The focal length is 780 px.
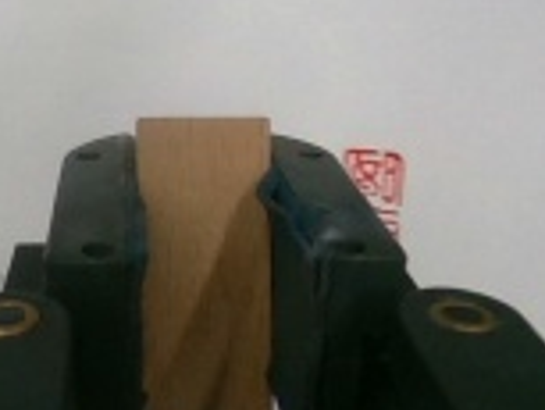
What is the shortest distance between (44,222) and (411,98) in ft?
0.282

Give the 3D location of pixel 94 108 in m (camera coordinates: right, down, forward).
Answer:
(-0.040, -0.021, 0.170)

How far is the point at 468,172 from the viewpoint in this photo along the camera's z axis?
0.178m

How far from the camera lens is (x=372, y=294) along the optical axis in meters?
0.086

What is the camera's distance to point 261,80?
0.177 metres

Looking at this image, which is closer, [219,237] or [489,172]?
[219,237]

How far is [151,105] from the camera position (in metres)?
0.172

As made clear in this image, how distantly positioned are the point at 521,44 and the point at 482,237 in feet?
0.150

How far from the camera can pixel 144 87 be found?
173mm

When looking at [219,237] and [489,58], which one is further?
[489,58]

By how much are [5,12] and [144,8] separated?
32 millimetres

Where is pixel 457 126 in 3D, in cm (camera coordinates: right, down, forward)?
(4.0, -1.7, 18.1)

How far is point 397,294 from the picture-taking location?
0.282 ft

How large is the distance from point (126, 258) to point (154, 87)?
99mm

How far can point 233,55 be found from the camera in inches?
6.98

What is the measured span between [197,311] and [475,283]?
3.50 inches

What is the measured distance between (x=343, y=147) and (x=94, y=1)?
66 mm

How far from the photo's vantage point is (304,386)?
0.289 ft

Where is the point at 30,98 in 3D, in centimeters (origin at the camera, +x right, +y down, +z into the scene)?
(-5.4, -2.4, 16.9)

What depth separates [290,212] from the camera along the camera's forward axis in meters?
0.097
